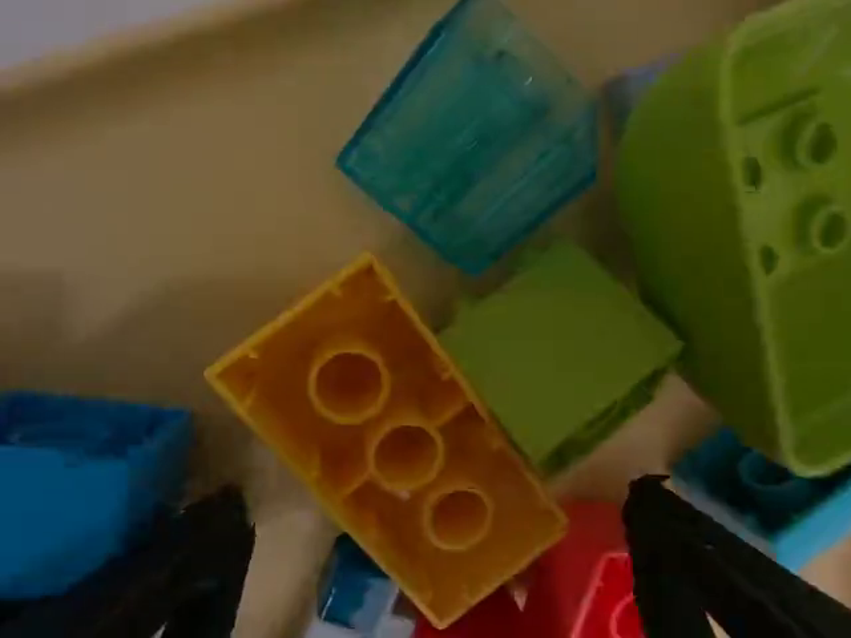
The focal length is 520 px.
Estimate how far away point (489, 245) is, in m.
0.095
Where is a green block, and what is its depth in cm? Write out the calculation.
Position in the image: (565, 352)
Edge pixels: (489, 409), (629, 291)
Apparent span = sqrt((629 - 489)**2 + (409 - 291)**2) = 183 px
True span ~ 3.3 cm
Depth = focal length * true span / apparent span = 520 * 3.3 / 183 = 9.4 cm
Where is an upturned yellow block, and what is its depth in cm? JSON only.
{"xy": [379, 457], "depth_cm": 9.2}
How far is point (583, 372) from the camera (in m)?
0.090
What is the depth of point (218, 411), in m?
0.105
